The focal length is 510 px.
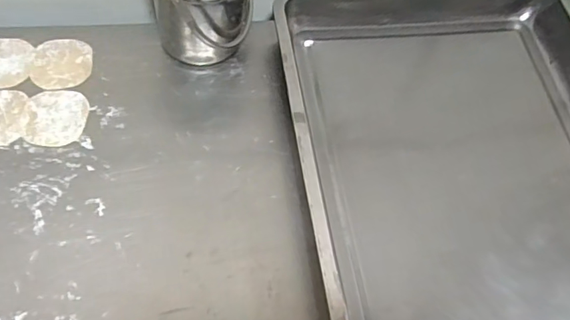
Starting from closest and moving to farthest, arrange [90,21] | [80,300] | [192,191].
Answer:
[80,300] → [192,191] → [90,21]

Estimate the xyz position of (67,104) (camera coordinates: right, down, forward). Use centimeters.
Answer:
(-26.8, -6.8, 60.4)

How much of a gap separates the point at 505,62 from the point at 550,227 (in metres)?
0.25

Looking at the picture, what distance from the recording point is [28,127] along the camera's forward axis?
579 millimetres

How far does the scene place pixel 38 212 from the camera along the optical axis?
0.53 metres

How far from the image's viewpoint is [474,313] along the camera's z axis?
55.7cm

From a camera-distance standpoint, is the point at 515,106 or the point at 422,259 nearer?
the point at 422,259

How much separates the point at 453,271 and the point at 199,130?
329mm

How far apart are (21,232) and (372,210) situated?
1.274 feet

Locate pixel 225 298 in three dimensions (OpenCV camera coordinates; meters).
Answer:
(-0.063, 0.143, 0.515)

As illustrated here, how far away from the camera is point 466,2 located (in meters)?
0.80

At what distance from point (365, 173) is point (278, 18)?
0.731 feet

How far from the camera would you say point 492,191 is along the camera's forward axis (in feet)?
2.13

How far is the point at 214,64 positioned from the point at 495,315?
43.9cm

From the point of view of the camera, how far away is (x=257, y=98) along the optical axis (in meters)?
0.66

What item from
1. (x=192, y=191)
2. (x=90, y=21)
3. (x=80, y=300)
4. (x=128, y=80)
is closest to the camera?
(x=80, y=300)

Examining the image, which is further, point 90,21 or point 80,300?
point 90,21

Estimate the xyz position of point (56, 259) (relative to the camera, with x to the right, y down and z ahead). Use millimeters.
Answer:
(-240, 105, 504)

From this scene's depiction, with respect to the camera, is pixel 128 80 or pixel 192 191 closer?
pixel 192 191

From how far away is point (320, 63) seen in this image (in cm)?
69.1

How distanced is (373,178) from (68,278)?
36.3cm

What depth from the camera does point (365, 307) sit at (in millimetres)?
530

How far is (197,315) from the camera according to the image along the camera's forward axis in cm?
50.1
